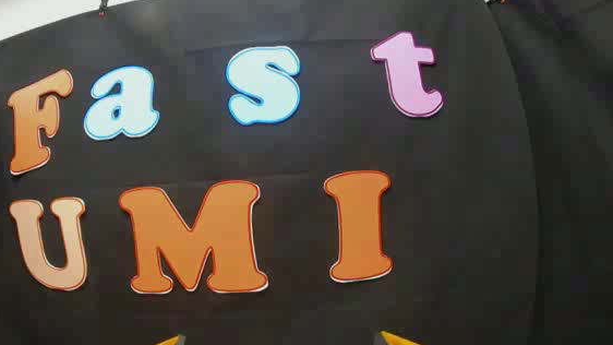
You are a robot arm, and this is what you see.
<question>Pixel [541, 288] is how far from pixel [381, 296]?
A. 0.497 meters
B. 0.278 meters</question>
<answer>A.</answer>
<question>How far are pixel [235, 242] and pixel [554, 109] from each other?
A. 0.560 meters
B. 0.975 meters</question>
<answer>B.</answer>
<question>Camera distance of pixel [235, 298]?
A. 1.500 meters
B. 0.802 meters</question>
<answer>B.</answer>
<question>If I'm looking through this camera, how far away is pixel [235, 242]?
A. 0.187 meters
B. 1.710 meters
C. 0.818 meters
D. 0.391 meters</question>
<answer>C.</answer>
